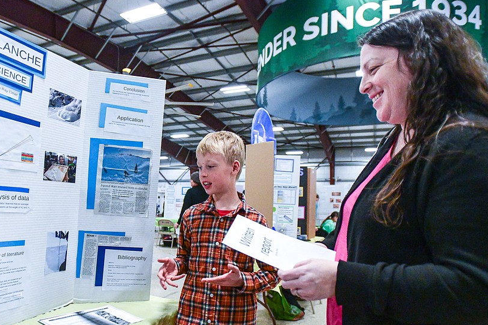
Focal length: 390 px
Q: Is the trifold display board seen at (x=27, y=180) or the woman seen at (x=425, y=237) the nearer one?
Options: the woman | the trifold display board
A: the woman
